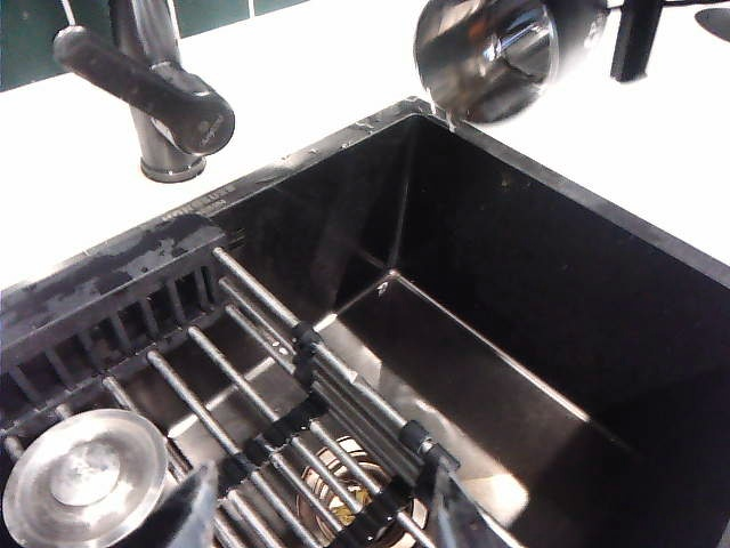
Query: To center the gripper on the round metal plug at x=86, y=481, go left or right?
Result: left
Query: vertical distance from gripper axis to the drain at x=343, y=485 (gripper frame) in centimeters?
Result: down: 19.1
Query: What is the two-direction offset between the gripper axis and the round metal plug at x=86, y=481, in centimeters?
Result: left: 15.3 and down: 16.2
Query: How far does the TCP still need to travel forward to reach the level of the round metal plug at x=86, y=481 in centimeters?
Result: 13.2
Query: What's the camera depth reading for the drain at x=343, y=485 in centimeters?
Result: 32.2
